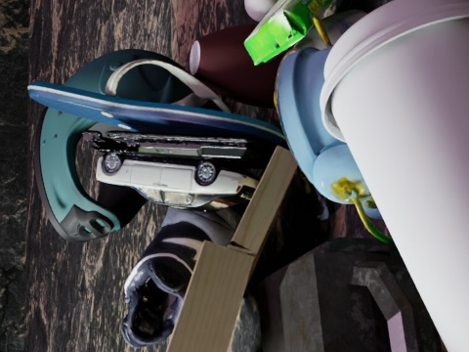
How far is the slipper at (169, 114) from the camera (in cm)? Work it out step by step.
Edge pixels: (31, 83), (284, 141)
True size parallel to the image plane ≈ 27.1 cm
Size in pixels = sqrt((284 - 31)^2 + (141 - 83)^2) = 260 px
Focal length ≈ 900 px
Depth = focal length * true size / size in pixels = 900 * 27.1 / 260 = 93.8 cm
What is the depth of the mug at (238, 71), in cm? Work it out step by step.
Edge pixels: (188, 61), (281, 61)
True size parallel to the image plane ≈ 9.7 cm
Size in pixels = 281 - 188 = 93 px
Depth = focal length * true size / size in pixels = 900 * 9.7 / 93 = 93.9 cm
